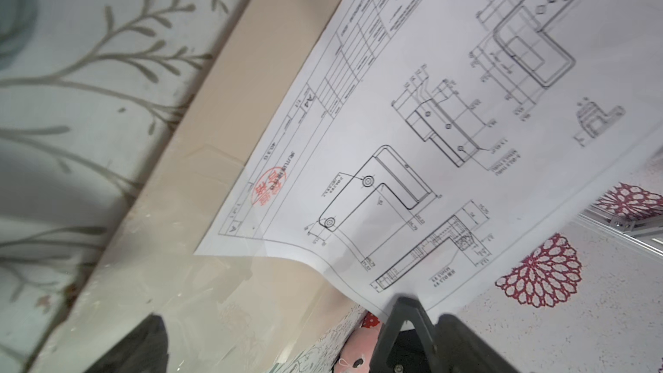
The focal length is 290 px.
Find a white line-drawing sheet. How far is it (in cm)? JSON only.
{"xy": [528, 41], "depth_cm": 14.3}
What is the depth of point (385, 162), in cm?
18.3
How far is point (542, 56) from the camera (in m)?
0.144
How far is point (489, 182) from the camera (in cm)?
17.4
